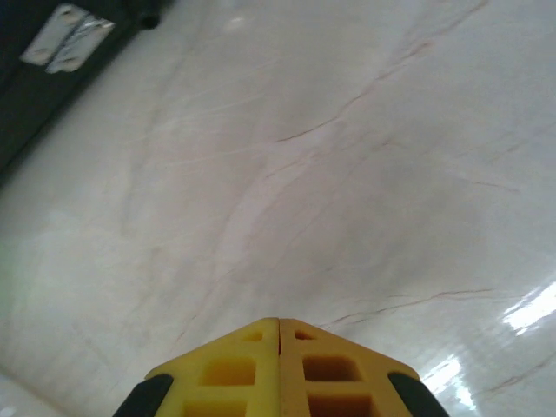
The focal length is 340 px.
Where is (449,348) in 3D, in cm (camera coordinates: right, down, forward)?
(7.1, 5.7, 13.8)

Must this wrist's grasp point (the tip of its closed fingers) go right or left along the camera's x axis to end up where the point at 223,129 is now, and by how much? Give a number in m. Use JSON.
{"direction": "left", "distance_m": 0.025}

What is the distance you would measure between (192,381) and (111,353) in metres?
0.18

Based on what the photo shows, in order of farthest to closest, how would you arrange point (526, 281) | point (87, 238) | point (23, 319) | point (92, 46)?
point (23, 319) → point (87, 238) → point (92, 46) → point (526, 281)

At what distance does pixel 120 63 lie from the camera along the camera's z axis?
17.4 cm

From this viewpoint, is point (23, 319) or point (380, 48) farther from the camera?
point (23, 319)

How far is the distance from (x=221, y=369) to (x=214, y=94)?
12.4 cm

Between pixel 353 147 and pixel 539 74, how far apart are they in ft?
0.21

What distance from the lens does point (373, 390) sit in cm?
5.8

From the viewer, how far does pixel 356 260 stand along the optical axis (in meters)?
0.15

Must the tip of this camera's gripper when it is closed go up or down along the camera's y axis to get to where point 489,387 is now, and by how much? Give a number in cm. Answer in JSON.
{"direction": "down", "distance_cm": 3.5}

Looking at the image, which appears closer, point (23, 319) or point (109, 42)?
point (109, 42)

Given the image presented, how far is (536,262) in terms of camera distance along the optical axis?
12.2cm

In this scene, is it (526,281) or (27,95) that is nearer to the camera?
(526,281)

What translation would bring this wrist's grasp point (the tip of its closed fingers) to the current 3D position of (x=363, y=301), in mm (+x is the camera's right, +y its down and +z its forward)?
(37, 5, 55)

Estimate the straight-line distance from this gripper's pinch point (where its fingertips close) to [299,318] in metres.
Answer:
0.07

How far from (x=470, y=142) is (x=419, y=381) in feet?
0.31

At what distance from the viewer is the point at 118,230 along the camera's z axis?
19.5 centimetres

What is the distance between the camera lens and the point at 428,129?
128mm

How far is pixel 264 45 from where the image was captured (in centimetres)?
14.7

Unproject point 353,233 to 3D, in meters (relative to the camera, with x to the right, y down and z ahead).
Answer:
(0.034, 0.010, 0.145)

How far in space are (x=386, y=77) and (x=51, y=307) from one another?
0.809 feet

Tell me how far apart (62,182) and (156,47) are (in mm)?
103

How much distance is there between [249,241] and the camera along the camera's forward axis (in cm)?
16.4

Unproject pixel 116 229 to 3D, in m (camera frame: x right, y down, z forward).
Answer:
(-0.090, 0.012, 0.196)

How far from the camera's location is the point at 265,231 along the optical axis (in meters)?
0.16

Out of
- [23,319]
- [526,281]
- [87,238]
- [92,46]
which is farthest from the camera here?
[23,319]
